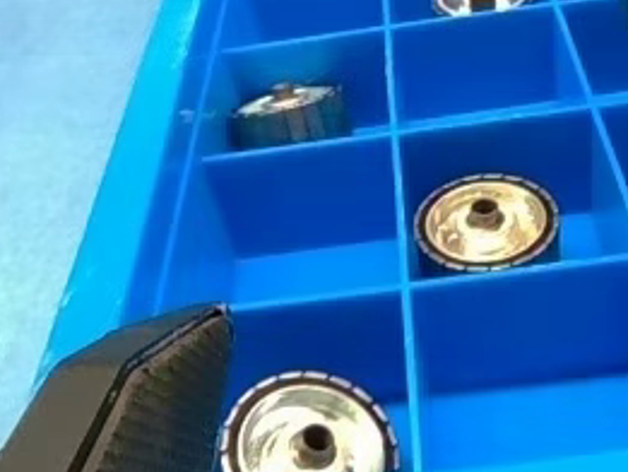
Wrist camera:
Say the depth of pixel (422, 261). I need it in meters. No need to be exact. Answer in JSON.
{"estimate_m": 0.22}
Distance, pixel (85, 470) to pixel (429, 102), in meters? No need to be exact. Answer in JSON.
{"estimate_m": 0.21}
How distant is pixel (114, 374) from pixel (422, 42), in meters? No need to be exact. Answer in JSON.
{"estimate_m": 0.20}
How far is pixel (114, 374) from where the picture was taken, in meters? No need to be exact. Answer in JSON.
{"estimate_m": 0.08}
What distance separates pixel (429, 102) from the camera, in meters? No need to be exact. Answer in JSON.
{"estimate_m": 0.27}
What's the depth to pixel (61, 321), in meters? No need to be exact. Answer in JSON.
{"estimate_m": 0.18}
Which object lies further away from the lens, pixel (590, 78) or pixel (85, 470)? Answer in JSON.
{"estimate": "pixel (590, 78)"}
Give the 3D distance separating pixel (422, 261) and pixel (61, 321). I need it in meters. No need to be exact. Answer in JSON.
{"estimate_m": 0.08}
